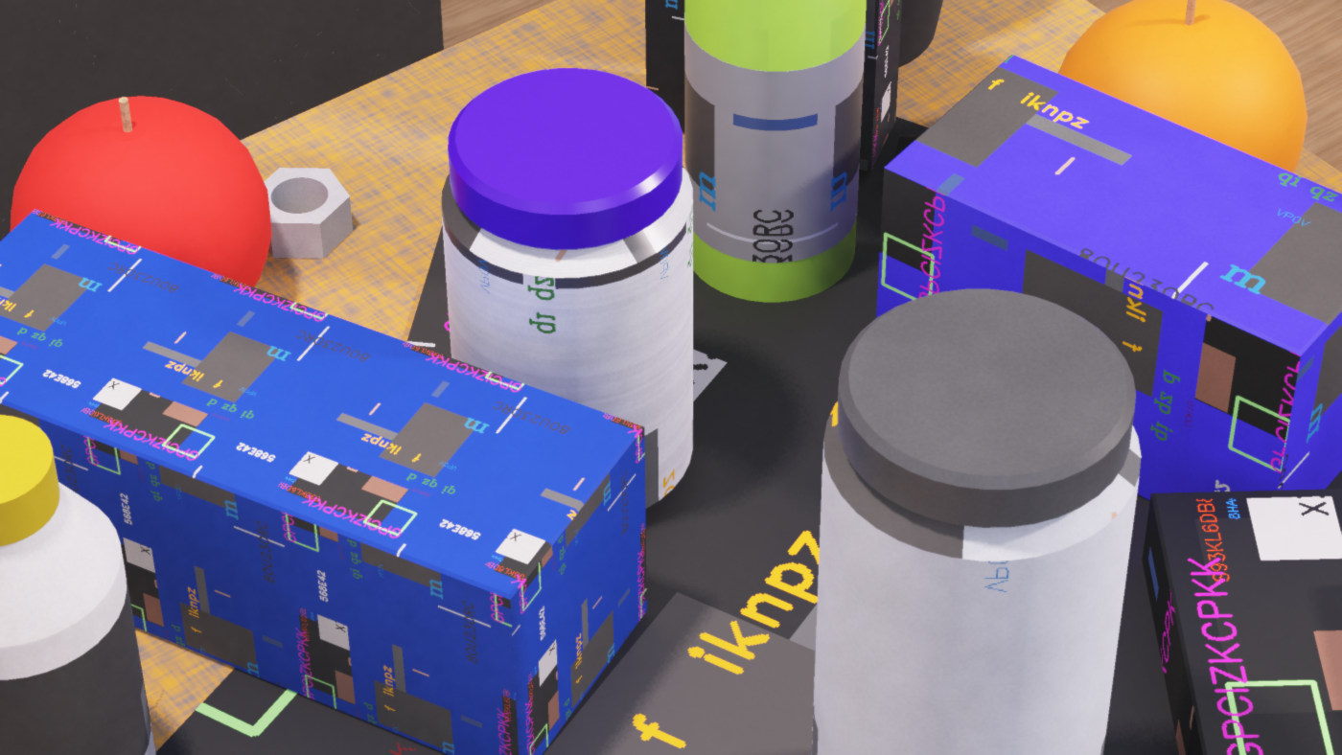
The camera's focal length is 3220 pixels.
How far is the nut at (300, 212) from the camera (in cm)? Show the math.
Physical size ≈ 2.3 cm
Edges: (270, 214), (350, 210)
Apparent size = √((350 − 270)² + (214 − 210)²) = 80 px
Distance = focal length × physical size ÷ apparent size = 3220 × 2.3 ÷ 80 = 92.6 cm
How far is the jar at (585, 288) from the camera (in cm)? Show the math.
Physical size ≈ 6.3 cm
Edges: (447, 288), (692, 288)
Apparent size = 692 − 447 = 245 px
Distance = focal length × physical size ÷ apparent size = 3220 × 6.3 ÷ 245 = 82.8 cm
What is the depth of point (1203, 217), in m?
0.843
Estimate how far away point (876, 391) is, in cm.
67.7
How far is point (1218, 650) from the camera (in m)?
0.793
